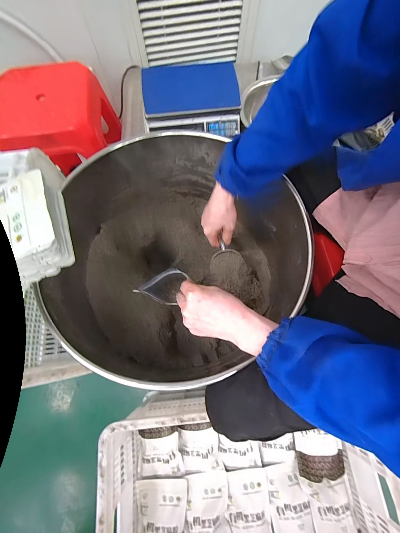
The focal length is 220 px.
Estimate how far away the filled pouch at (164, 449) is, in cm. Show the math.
Endpoints: (162, 427), (162, 477)
True size ≈ 13.5 cm
Apparent size = 477 − 427 = 50 px
Distance = focal length × true size ÷ apparent size = 220 × 13.5 ÷ 50 = 59.4 cm
